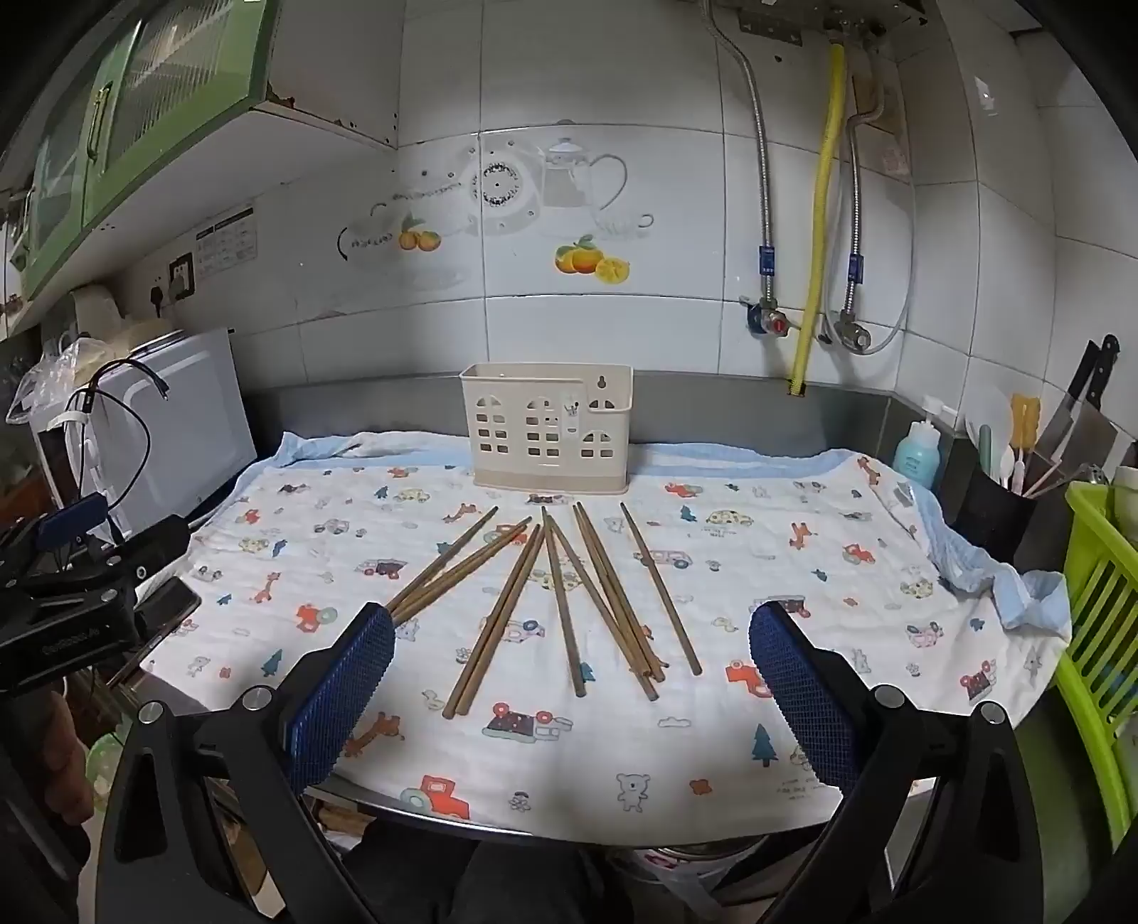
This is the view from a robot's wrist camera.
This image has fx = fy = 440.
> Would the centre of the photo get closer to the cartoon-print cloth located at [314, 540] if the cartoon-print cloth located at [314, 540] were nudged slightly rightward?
yes
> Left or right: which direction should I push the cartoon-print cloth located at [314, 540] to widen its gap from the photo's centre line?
left
